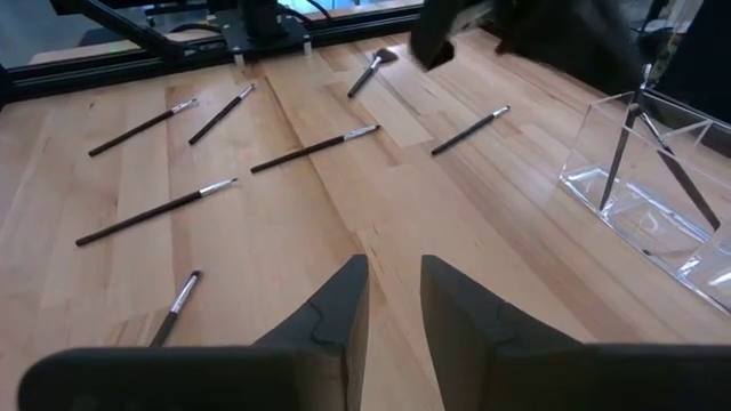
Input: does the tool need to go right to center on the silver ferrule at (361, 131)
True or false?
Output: False.
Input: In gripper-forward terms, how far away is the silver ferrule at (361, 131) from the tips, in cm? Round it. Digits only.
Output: 32
